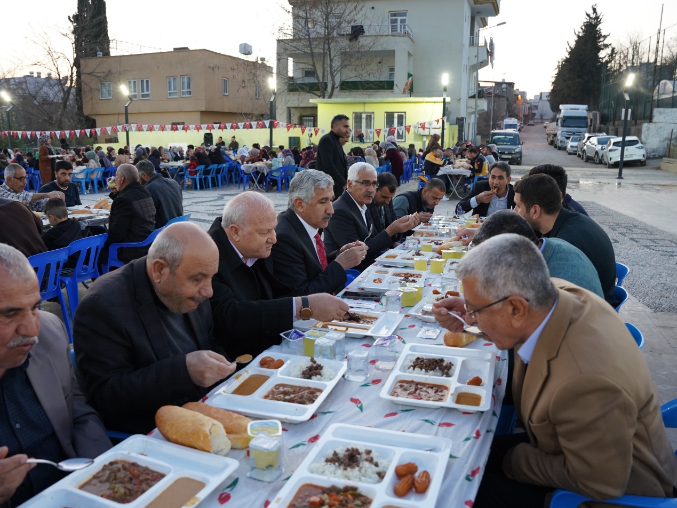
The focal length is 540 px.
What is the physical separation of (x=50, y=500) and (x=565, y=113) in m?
44.5

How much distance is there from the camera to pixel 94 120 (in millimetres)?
42546

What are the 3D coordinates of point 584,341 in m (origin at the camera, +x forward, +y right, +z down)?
(1.98, 0.87, 0.31)

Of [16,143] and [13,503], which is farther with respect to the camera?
[16,143]

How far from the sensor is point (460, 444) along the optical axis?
6.74ft

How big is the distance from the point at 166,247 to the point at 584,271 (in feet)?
7.59

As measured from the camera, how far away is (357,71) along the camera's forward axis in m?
36.9

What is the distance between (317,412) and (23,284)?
124 cm

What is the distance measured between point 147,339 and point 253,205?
1180 mm

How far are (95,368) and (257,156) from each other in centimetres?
1838

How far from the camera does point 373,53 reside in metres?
36.4

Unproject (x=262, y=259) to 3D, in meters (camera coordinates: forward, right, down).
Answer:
(3.78, -0.54, 0.04)

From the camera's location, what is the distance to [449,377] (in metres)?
2.58

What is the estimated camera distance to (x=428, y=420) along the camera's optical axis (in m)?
2.23

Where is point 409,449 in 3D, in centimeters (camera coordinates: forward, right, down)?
(191, 25, 68)

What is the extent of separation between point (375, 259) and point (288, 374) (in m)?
3.23

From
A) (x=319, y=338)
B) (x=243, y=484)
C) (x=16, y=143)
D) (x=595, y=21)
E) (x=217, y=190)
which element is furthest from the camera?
(x=595, y=21)

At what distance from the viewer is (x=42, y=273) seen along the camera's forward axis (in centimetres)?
531

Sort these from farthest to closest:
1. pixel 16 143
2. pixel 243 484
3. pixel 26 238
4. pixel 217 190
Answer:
pixel 16 143 → pixel 217 190 → pixel 26 238 → pixel 243 484

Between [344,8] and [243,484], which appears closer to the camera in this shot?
[243,484]

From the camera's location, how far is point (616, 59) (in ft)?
155

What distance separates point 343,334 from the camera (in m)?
2.91

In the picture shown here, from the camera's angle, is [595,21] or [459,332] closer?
[459,332]
